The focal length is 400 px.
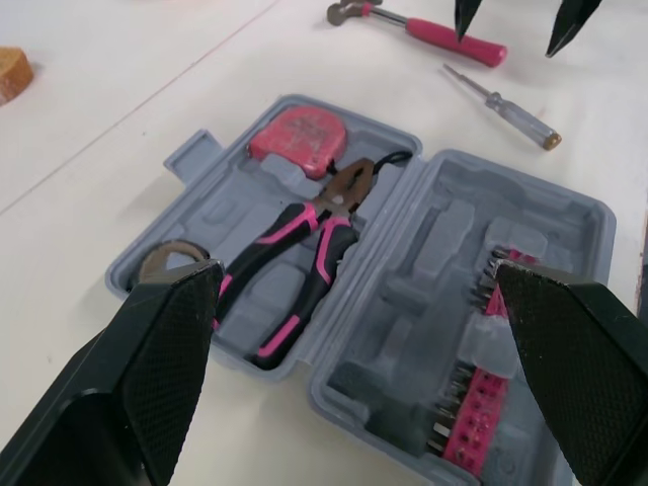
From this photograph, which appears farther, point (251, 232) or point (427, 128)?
point (427, 128)

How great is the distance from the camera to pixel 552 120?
332mm

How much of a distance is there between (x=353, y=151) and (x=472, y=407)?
0.618ft

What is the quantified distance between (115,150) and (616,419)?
1.112 feet

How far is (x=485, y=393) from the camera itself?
0.189m

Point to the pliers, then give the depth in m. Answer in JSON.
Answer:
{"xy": [336, 244], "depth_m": 0.239}

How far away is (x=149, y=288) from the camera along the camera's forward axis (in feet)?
0.244

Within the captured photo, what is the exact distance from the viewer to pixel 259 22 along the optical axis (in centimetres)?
42.6

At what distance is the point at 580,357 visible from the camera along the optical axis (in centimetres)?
7.0

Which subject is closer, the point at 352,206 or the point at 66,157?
the point at 352,206

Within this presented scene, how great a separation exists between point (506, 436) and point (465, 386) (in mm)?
28

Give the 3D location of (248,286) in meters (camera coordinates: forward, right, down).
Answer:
(0.227, -0.046, 0.025)

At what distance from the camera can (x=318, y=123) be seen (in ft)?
0.969

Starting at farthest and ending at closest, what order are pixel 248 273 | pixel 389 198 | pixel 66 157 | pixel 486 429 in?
pixel 66 157 → pixel 389 198 → pixel 248 273 → pixel 486 429

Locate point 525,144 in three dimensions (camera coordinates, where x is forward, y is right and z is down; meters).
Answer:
(0.314, 0.155, -0.076)

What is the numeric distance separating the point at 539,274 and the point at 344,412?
0.124 meters

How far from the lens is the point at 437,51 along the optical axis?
0.391 metres

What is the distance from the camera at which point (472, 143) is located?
31.4 centimetres
